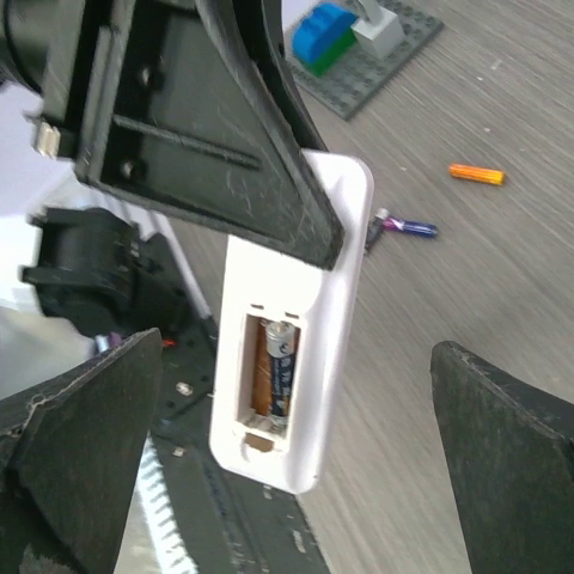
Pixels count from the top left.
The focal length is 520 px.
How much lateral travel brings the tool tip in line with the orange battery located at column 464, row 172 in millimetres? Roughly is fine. Right 128 millimetres.
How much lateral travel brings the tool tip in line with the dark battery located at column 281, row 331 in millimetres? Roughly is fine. Left 5 millimetres.
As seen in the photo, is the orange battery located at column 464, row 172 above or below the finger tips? Above.
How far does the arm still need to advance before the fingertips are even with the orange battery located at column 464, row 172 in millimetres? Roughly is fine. 247 millimetres.
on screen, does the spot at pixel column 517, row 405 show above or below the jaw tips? Below.
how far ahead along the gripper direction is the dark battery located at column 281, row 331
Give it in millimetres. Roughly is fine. 25 millimetres.
